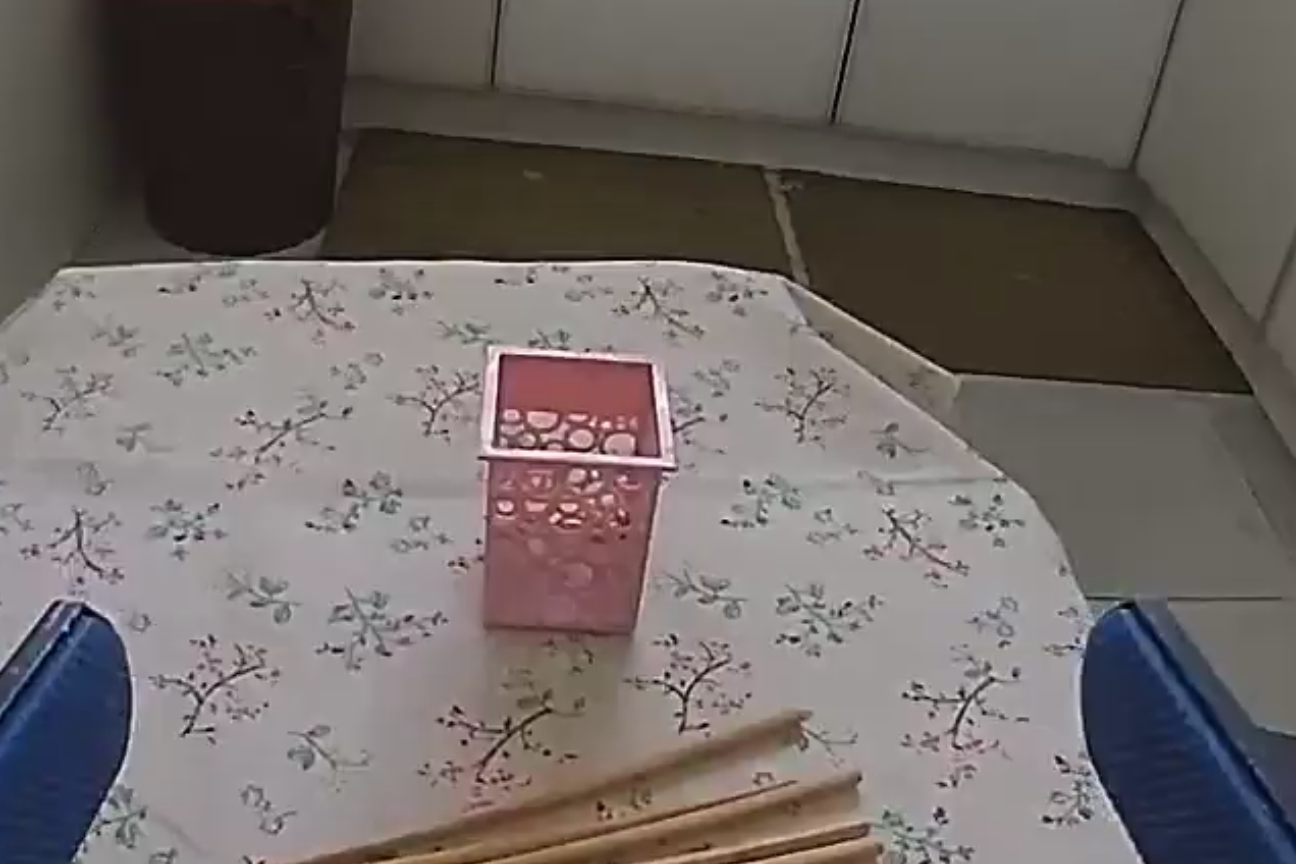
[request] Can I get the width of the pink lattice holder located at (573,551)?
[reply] Around 7.0 cm across.
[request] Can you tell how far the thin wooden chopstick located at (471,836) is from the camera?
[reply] 44.1 cm, roughly.
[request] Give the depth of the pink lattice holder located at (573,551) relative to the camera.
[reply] Around 51.4 cm.
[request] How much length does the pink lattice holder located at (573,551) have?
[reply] Best guess, 12.2 cm.
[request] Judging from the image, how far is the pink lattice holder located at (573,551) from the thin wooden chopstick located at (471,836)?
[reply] Around 12.8 cm, point to point.
